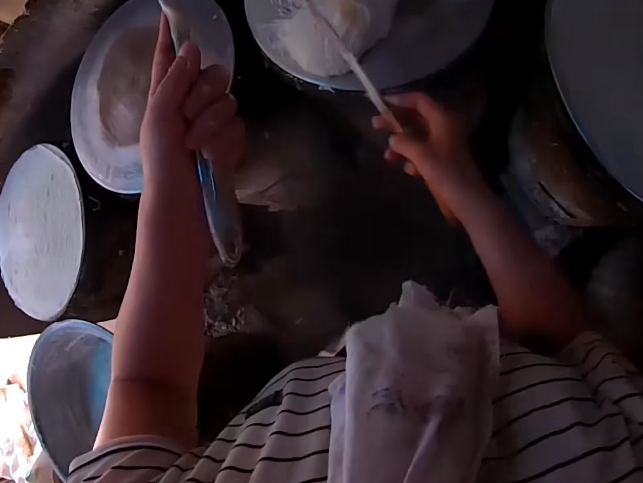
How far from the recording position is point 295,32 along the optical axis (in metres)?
0.502

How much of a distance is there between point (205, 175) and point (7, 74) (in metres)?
0.776

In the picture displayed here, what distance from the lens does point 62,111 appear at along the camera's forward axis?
812mm

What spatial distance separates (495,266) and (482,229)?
41mm

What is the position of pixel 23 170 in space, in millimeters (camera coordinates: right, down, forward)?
(-649, -154, 700)

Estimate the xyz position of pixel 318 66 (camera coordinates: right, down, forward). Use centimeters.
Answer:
(0.2, -22.2, 48.1)

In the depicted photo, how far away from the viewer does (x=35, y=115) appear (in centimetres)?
80.1

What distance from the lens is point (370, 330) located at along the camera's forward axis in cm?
24.2

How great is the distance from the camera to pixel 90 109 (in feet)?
2.025

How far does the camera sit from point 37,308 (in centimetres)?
67.2

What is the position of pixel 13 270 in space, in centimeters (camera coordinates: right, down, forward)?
(-66.6, 7.6, 69.5)

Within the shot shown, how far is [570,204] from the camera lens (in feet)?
2.031

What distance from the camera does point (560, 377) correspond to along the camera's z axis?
0.232m

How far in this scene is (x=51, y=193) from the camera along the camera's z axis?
2.152ft
